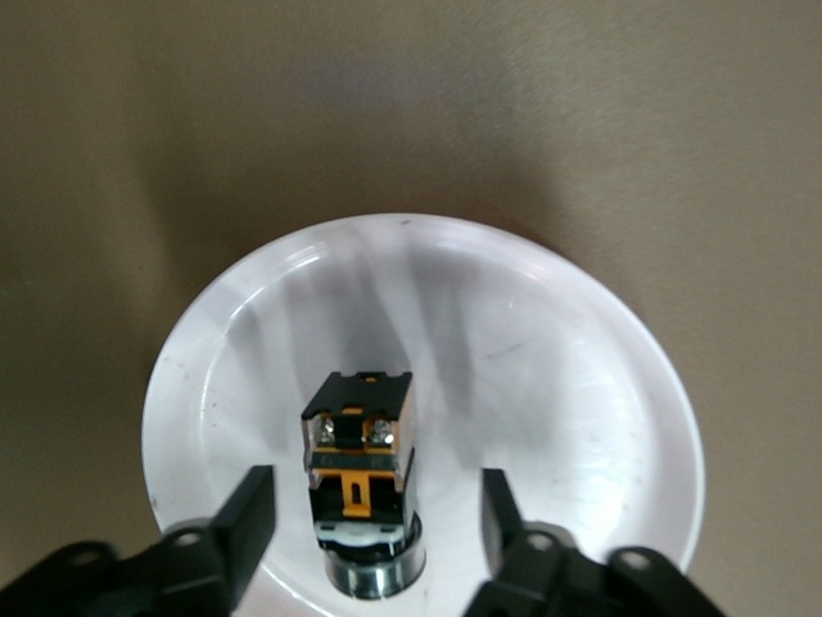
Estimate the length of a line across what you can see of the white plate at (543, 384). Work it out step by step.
Physical size ≈ 17.6 cm
Edges: (144, 415), (692, 415)
Apparent size = 692 − 144 = 548 px
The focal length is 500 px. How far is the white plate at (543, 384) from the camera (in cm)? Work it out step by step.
Distance = focal length × physical size / apparent size = 500 × 17.6 / 548 = 16.1 cm
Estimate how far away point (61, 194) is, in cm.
16.9
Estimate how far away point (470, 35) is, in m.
0.142
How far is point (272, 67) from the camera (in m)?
0.150
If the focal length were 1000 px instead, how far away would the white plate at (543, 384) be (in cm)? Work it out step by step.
Distance = focal length × physical size / apparent size = 1000 × 17.6 / 548 = 32.1 cm
